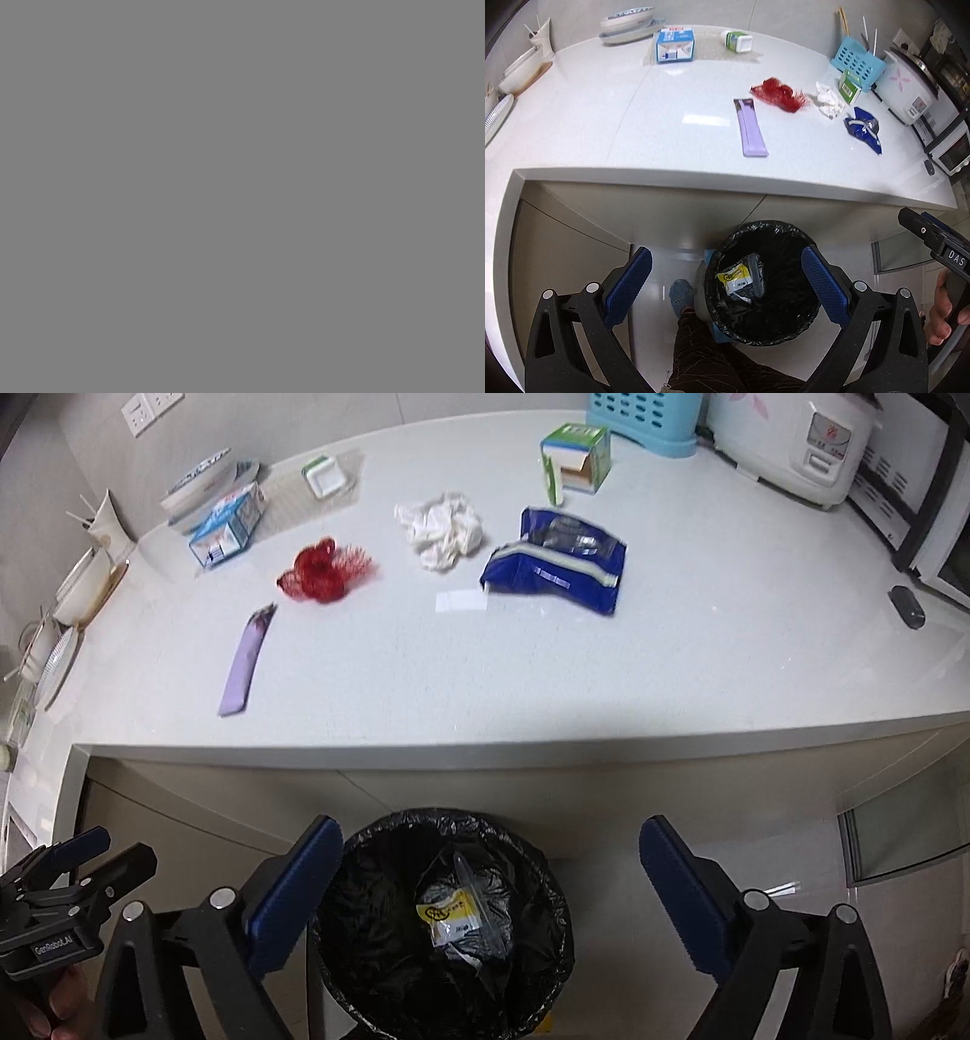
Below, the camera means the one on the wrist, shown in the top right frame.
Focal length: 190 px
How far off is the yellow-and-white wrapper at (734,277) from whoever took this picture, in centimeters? 56.7 cm
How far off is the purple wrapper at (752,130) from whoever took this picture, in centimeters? 21.5 cm
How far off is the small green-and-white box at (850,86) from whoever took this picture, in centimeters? 27.9 cm
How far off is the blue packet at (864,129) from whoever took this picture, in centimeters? 24.3 cm
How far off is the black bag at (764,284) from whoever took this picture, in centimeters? 56.0 cm
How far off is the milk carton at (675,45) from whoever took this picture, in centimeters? 22.6 cm
